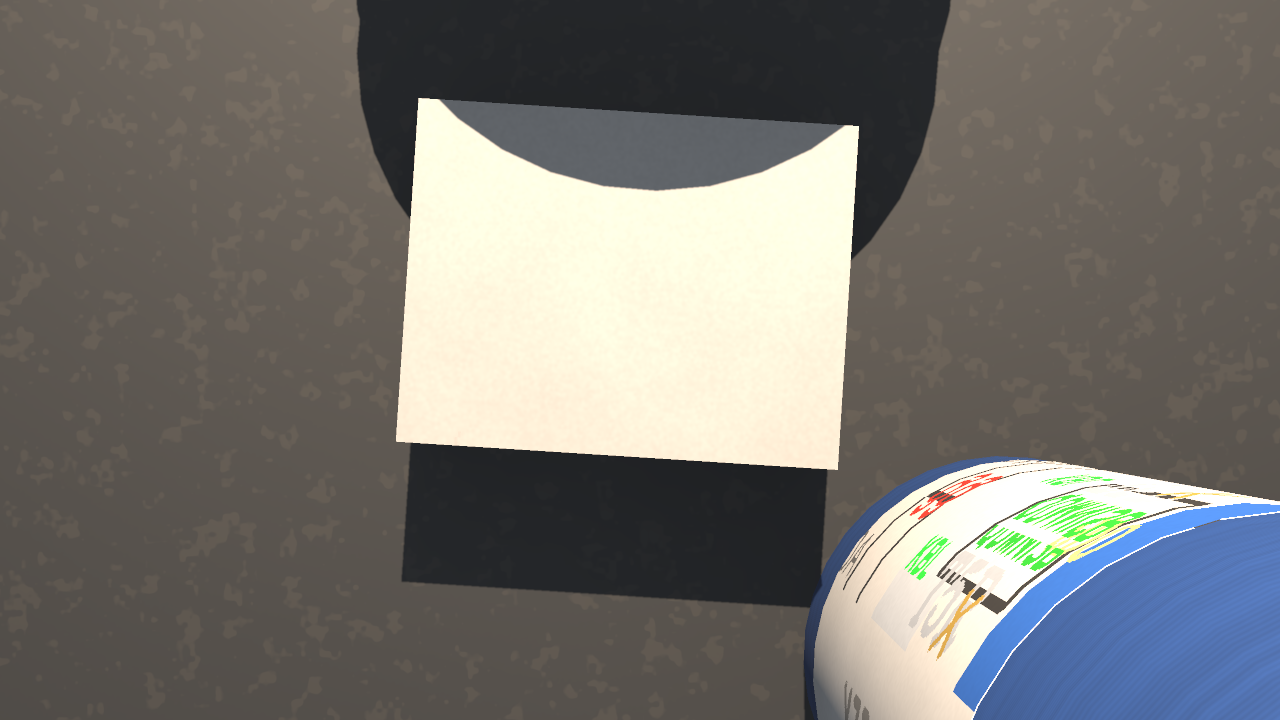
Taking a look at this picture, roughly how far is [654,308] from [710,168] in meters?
0.02

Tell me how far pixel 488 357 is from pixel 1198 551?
11.7 cm

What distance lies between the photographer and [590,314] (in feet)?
0.75

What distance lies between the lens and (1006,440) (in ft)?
0.84

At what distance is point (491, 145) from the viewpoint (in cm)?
22.8

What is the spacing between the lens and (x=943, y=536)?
19.7 centimetres

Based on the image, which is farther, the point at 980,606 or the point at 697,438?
the point at 697,438

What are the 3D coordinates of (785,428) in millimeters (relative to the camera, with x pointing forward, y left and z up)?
(227, -20, -9)

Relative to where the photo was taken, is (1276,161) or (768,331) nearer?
(768,331)

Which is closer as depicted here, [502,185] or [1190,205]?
[502,185]

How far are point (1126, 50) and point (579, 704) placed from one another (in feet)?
0.43

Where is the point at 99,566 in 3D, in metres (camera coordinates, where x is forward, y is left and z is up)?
(0.255, 0.082, -0.031)

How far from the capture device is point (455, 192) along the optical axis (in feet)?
0.75

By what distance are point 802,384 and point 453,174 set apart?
55 mm

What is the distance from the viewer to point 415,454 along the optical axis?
25.5 cm

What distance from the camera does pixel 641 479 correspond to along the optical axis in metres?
0.26

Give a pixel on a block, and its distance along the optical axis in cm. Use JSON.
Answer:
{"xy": [627, 284], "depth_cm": 22.7}

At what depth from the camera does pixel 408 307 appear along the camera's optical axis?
0.23 metres
